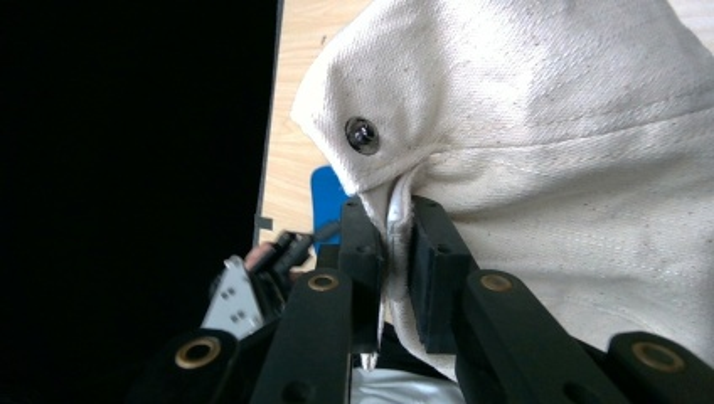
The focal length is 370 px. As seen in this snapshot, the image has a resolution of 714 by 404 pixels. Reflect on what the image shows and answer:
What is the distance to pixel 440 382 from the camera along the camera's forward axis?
0.487 metres

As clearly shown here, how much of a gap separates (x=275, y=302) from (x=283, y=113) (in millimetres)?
373

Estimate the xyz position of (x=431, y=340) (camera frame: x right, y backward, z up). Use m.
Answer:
(0.016, -0.078, -0.030)

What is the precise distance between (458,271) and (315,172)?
497 millimetres

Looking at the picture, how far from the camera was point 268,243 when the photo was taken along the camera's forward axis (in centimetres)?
35.7

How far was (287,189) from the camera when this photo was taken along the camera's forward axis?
62.3 cm

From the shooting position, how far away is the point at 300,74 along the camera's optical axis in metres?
0.585

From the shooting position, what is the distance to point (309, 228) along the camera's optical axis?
1.936ft

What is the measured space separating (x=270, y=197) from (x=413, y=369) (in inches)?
14.39

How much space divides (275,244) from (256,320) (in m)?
0.077

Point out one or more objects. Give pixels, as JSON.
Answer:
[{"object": "fabric", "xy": [538, 127]}]

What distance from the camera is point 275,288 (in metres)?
0.341

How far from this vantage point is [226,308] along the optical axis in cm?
30.5

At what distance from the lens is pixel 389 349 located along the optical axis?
52.9 cm

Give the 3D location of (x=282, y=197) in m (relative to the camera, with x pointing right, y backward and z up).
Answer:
(-0.128, -0.631, 0.007)
